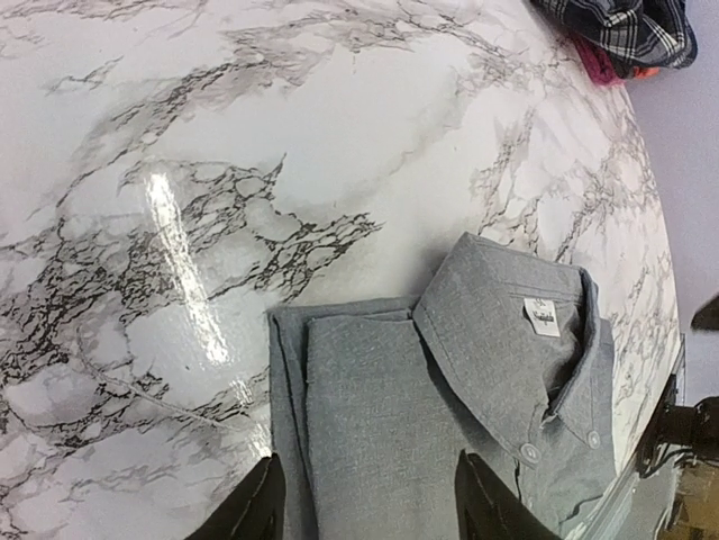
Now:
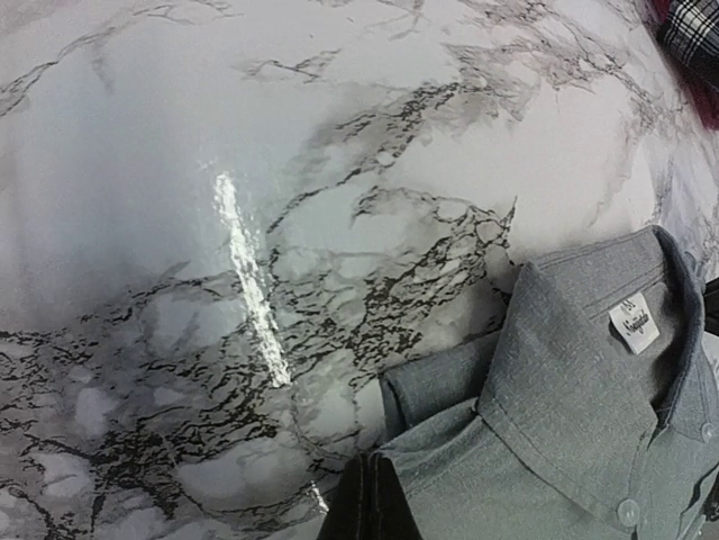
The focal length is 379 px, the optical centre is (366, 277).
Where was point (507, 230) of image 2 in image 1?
[272, 183]
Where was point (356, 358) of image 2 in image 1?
[124, 298]
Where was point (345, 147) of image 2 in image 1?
[116, 134]
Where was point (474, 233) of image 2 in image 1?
[233, 189]
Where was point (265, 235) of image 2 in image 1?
[55, 209]
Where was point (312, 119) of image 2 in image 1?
[93, 117]
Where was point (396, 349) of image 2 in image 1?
[157, 290]
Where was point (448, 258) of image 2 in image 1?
[205, 212]
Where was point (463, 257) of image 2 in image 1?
[220, 210]
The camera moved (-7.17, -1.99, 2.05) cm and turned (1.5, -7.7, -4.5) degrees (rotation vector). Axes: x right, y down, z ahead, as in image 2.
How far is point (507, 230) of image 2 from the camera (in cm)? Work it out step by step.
Same point in image 1: (272, 183)
Lens distortion: small
Without the rotation = (272, 183) rotated by (-1.5, 7.7, 4.5) degrees = (332, 191)
Parallax in x = 332 - 507 = -175 px
Pixels from centre = 332 - 366 = -34 px
Depth = (focal length · move right - pixels from centre · move ahead) / parallax = (379 · (-7.17) - (-34) · 2.05) / (-175) = (-2717.43 - (-69.7)) / (-175) = -2647.73 / (-175) = 15.1 cm
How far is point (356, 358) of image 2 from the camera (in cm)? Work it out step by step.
Same point in image 1: (124, 298)
Lens distortion: too large to triangulate
Estimated depth ≈ 11.4 cm
